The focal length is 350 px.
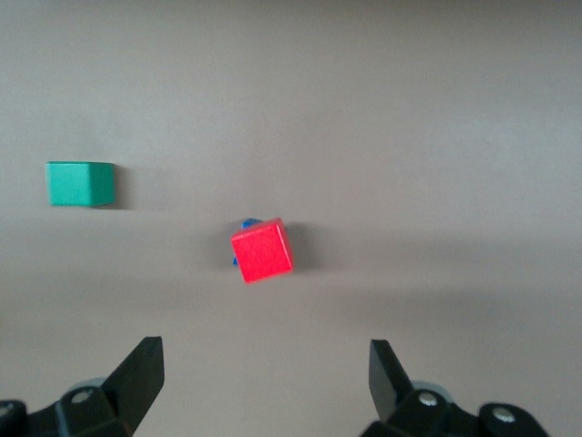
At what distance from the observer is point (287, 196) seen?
1.405 ft

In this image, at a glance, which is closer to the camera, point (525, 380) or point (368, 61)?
point (368, 61)

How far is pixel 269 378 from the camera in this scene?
458 mm

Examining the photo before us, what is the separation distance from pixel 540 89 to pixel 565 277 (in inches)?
8.94

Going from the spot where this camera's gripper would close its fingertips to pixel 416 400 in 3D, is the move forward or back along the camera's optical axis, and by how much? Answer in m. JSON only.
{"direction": "back", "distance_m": 0.059}

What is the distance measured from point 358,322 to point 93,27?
480mm

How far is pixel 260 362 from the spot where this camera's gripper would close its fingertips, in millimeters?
320

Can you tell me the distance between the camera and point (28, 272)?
0.452 m

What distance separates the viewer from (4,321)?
46.2 cm

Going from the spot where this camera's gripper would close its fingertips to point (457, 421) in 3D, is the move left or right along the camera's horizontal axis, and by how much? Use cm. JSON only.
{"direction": "right", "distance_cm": 5.8}

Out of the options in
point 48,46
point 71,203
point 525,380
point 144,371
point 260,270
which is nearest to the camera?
point 144,371

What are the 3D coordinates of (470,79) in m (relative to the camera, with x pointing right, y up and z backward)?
(0.205, 0.162, -0.404)

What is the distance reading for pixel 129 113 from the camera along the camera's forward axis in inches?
16.65

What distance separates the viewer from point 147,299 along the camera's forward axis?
0.451m

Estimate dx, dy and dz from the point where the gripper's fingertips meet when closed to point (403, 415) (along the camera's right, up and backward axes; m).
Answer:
(0.042, 0.005, 0.066)

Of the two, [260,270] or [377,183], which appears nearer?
[260,270]

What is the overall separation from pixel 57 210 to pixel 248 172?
249mm

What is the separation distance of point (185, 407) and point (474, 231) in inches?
17.15

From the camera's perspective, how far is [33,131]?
43.0 centimetres

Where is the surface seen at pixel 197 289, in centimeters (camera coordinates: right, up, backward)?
(-12.1, -8.8, -44.7)

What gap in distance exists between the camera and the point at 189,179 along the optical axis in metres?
0.430

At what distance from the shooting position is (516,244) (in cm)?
42.5

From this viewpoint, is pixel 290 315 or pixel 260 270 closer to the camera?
pixel 260 270

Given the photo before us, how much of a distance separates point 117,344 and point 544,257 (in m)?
0.552

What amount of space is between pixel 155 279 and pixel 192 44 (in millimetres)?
290

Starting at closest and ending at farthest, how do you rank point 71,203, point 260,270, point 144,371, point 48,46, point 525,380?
point 144,371 → point 260,270 → point 71,203 → point 48,46 → point 525,380

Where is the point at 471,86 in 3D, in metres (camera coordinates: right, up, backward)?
(0.207, 0.154, -0.405)
